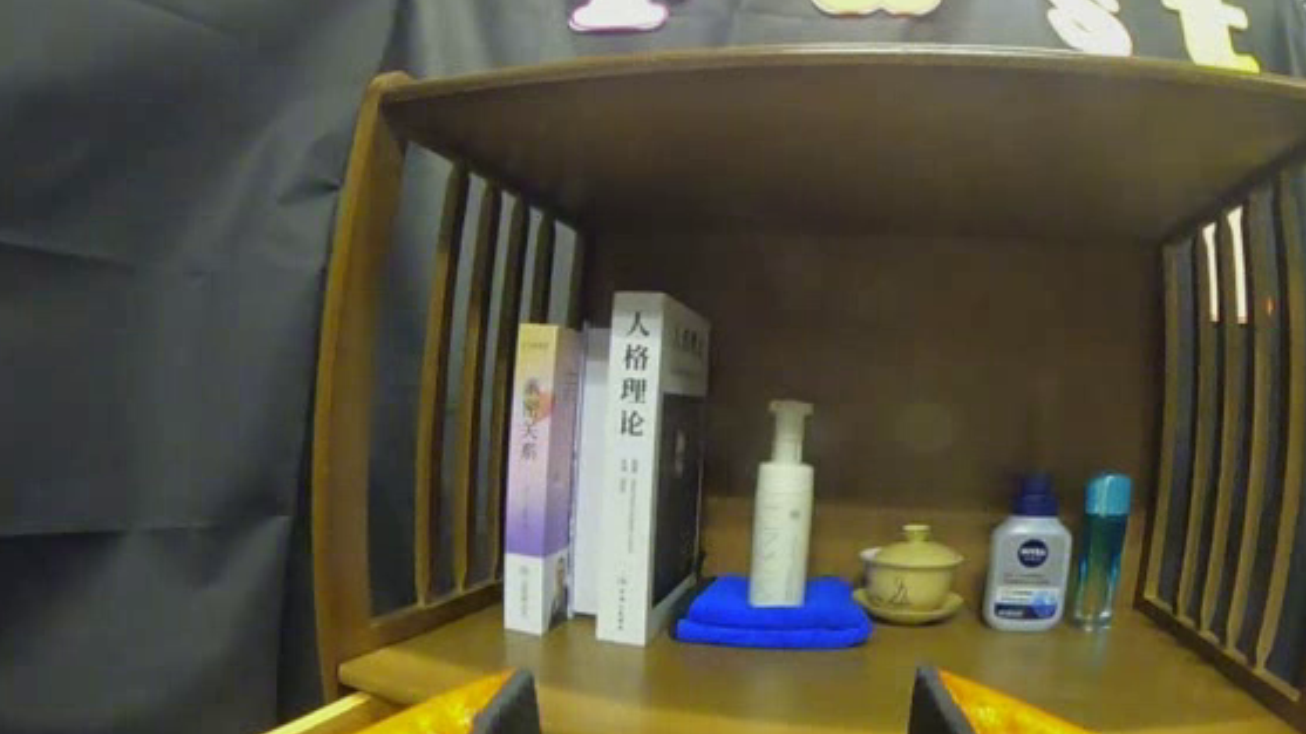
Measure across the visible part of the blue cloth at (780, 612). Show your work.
True size ≈ 12.2 cm
Opposite edges: (688, 610), (866, 614)
Size in pixels = √((866 − 688)² + (614 − 610)²) = 178 px
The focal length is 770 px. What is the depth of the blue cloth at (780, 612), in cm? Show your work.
Distance from the camera = focal length × true size / size in pixels = 770 × 12.2 / 178 = 52.8 cm
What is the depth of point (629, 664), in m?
0.44
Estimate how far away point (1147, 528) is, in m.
0.59
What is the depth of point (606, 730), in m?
0.34
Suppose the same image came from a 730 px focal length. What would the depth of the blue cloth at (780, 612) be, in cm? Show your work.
Distance from the camera = focal length × true size / size in pixels = 730 × 12.2 / 178 = 50.0 cm
